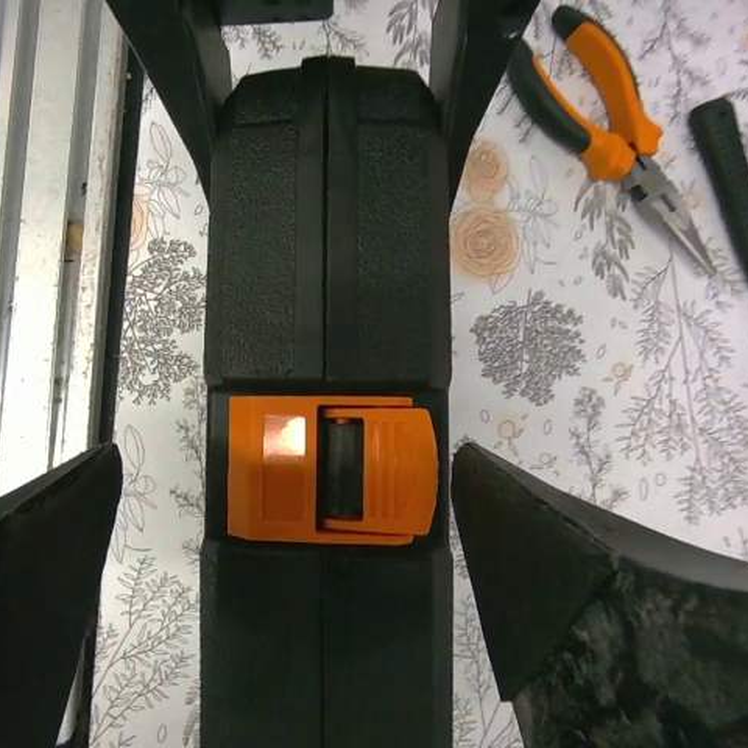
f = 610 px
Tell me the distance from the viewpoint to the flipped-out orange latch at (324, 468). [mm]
Somewhere near 155 mm.

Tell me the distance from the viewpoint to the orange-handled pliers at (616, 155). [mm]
Somewhere near 312 mm.

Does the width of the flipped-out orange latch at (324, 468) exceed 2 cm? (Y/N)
Y

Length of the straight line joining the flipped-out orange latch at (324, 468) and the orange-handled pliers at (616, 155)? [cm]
About 26.4 cm, straight-line.

